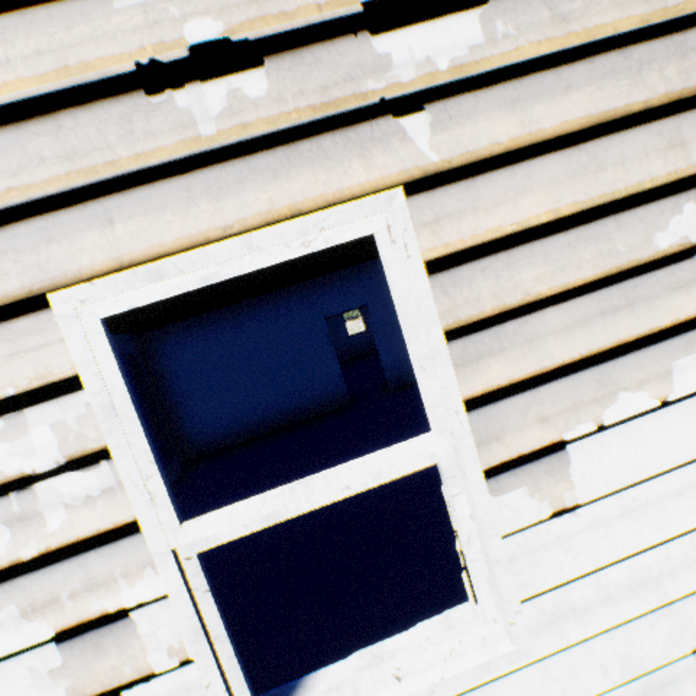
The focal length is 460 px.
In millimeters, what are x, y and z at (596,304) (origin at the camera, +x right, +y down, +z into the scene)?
(796, -130, 1582)

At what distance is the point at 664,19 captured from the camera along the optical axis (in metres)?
1.61

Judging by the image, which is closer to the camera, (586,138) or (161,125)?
(161,125)

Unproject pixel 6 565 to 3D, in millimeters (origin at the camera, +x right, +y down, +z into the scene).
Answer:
(-969, 616, 1192)

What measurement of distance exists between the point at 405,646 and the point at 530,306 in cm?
132

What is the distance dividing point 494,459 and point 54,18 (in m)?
1.75

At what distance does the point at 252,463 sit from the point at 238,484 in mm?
1025

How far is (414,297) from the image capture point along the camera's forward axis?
1.43 meters

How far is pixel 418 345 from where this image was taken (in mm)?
1444

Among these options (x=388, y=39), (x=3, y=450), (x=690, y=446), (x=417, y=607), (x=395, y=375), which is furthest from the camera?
(x=395, y=375)

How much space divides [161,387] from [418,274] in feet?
34.1

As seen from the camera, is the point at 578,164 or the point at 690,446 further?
the point at 690,446

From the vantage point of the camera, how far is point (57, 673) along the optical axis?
122 cm

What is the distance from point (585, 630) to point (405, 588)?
2287 mm

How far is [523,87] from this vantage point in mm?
1513

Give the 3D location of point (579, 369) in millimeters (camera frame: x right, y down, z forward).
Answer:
(749, 80, 1573)

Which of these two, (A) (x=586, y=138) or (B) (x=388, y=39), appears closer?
(B) (x=388, y=39)

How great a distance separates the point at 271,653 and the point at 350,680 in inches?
87.0

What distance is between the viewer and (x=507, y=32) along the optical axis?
59.0 inches

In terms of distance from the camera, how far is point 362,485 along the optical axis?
1.46 meters

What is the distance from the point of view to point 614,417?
1.60 metres

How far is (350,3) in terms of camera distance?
140 centimetres

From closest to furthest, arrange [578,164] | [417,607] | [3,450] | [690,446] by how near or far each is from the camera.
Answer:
1. [3,450]
2. [578,164]
3. [690,446]
4. [417,607]
